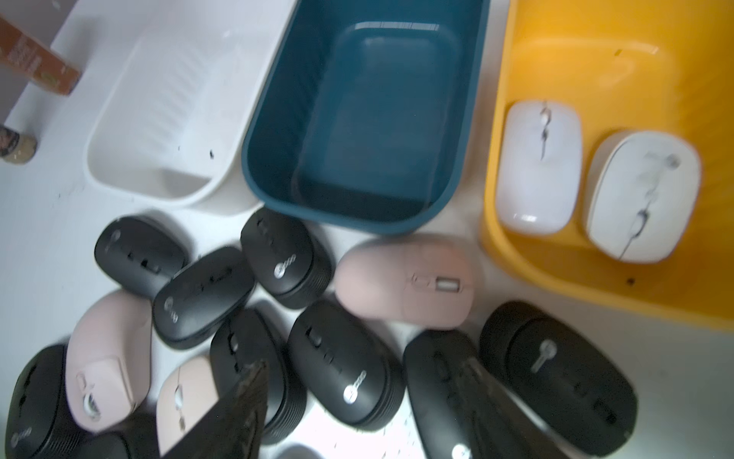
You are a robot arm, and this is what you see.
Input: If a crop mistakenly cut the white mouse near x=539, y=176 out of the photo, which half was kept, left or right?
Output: left
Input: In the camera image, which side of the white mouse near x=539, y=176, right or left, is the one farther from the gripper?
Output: right
